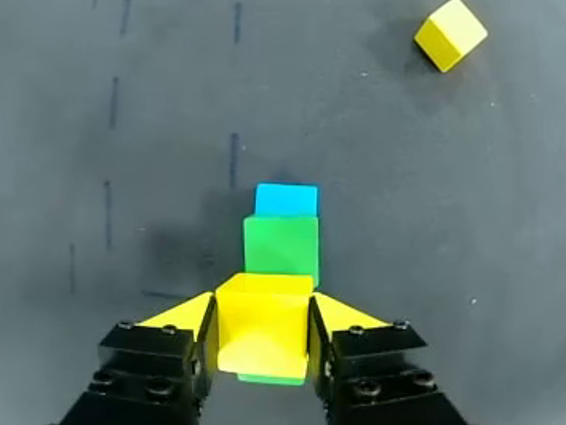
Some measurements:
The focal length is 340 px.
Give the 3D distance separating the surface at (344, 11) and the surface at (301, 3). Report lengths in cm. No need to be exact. I'd say 3cm.
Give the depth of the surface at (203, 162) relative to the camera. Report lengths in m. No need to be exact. About 0.19m.
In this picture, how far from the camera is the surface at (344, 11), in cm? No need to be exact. Somewhere near 18cm.
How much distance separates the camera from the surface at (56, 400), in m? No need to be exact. Its depth is about 0.21m.
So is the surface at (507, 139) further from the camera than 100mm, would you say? yes
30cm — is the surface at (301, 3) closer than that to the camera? yes
